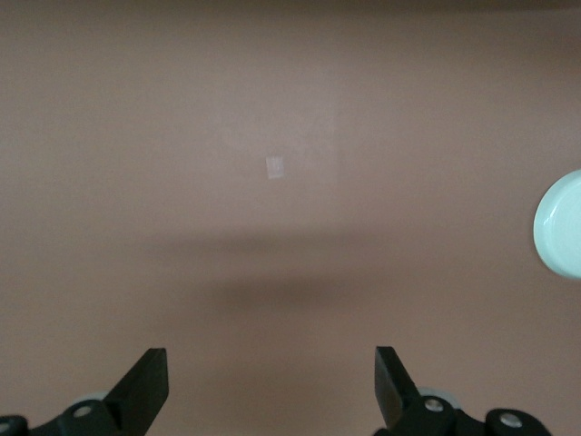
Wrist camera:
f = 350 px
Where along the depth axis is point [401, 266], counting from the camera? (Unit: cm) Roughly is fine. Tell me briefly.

Point [401, 266] lies at roughly 55 centimetres from the camera.

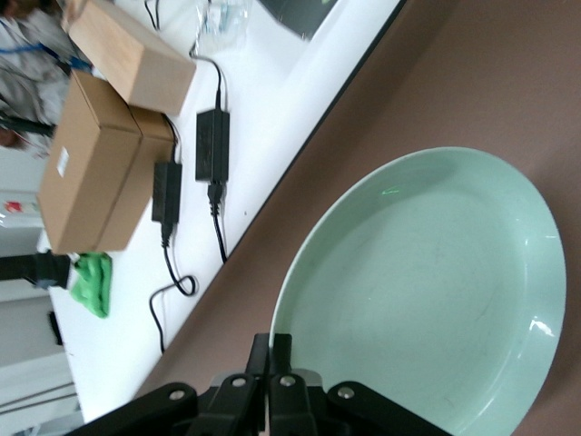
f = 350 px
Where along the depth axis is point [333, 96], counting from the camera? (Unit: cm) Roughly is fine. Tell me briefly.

Point [333, 96] lies at roughly 40 centimetres from the camera.

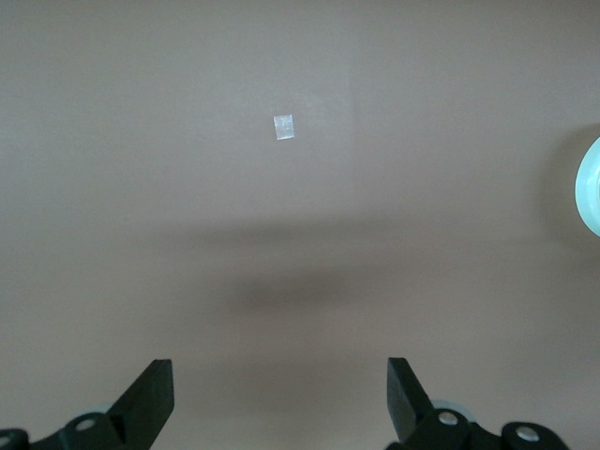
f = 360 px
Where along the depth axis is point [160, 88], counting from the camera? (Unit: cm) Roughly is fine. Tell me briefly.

Point [160, 88] lies at roughly 47 centimetres from the camera.

